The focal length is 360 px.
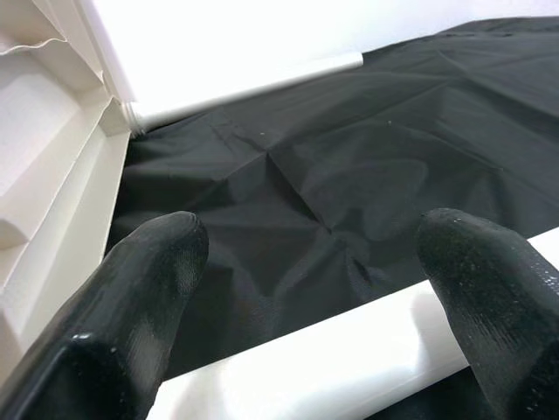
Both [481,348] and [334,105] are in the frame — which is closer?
[481,348]

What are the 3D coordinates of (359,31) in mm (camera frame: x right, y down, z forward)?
(137, -318, 626)

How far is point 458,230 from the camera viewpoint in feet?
0.269

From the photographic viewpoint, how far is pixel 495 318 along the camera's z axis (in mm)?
68

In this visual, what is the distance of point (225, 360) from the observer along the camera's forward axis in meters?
0.124

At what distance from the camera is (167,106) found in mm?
534

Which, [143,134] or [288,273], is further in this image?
[143,134]

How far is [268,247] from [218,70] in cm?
44.9

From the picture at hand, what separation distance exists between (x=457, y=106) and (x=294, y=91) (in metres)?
0.262

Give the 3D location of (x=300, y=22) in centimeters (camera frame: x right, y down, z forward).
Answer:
(2.8, -31.3, 58.7)

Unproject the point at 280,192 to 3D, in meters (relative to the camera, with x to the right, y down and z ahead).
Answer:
(-0.002, -0.012, 0.270)

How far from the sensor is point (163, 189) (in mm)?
330

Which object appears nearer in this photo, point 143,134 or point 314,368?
point 314,368

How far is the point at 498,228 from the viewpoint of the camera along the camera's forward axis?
76 millimetres

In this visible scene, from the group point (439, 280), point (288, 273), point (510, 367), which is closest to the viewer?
point (510, 367)

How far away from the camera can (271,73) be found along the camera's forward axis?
23.69 inches

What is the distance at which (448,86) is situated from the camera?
392 millimetres

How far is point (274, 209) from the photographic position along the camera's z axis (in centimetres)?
25.3

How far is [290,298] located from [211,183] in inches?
6.62

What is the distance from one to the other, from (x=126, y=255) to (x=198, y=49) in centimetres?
56.2

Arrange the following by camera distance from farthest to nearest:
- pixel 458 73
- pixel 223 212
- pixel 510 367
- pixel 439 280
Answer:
pixel 458 73
pixel 223 212
pixel 439 280
pixel 510 367

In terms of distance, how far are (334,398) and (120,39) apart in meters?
0.573

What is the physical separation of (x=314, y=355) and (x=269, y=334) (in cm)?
4.4
